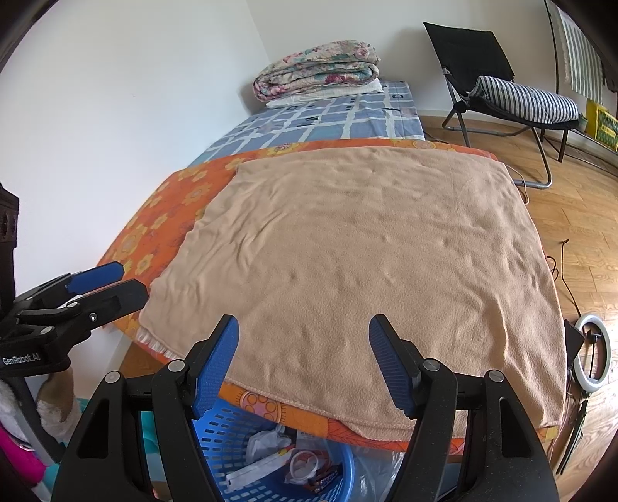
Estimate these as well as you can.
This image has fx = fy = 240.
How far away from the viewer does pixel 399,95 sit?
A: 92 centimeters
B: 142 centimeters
A
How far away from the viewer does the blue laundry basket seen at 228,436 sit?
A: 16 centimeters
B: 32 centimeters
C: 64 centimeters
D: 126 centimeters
B
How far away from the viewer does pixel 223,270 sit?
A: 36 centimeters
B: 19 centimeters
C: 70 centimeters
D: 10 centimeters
A
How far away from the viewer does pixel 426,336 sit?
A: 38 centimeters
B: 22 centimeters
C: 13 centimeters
B
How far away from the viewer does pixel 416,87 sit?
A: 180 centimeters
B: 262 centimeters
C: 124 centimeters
C
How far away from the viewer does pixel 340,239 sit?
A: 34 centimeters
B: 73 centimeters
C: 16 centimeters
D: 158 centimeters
A
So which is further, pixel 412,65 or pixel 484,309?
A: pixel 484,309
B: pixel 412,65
B
